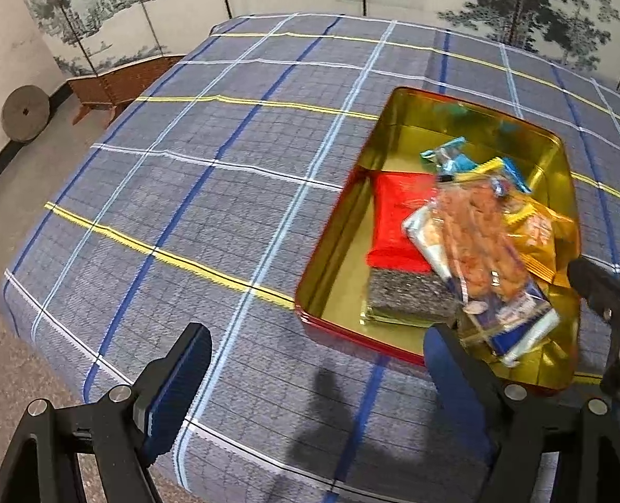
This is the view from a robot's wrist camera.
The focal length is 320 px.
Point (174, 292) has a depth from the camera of 24.2 cm.
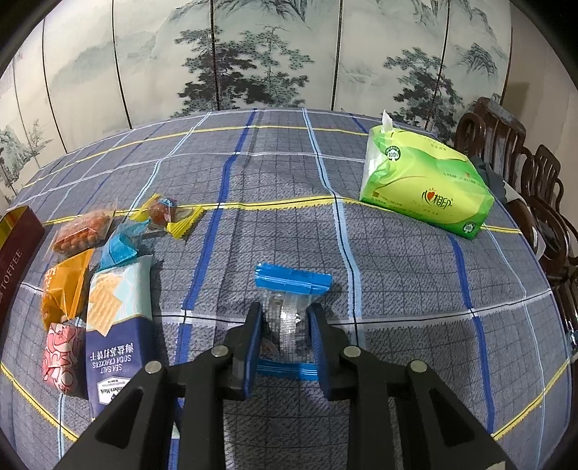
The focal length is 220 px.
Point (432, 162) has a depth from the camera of 15.7 cm.
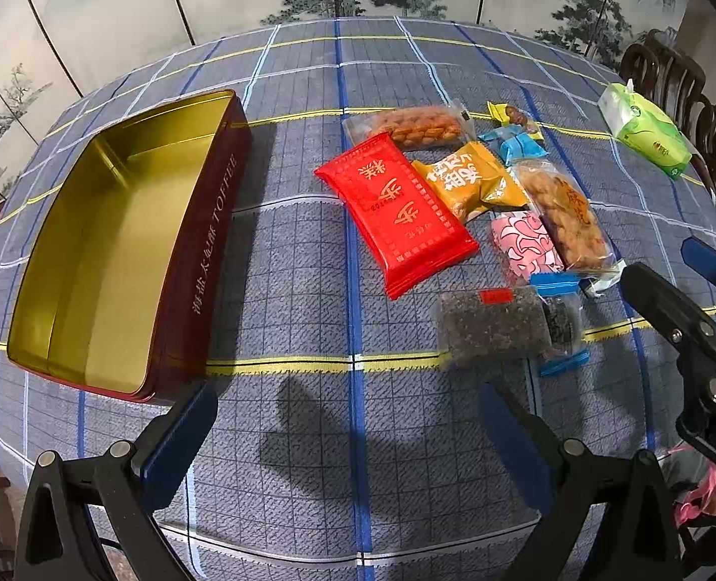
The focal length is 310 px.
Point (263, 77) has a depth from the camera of 29.1 cm.
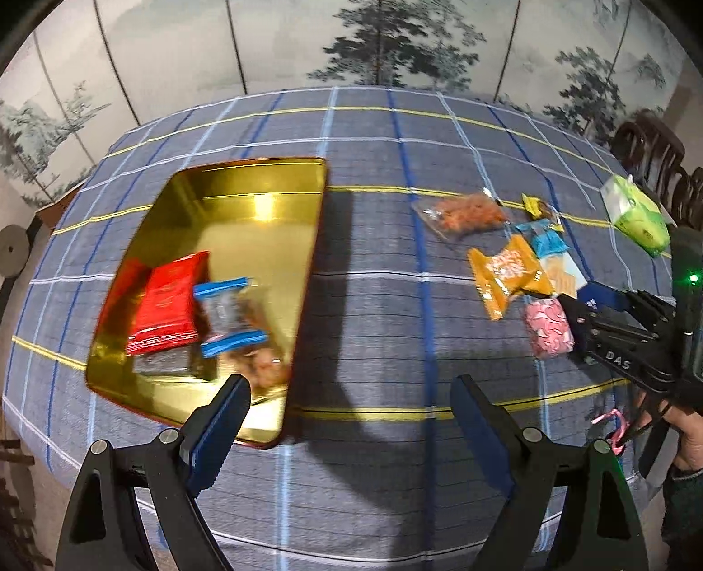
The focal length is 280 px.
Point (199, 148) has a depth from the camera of 35.6 cm.
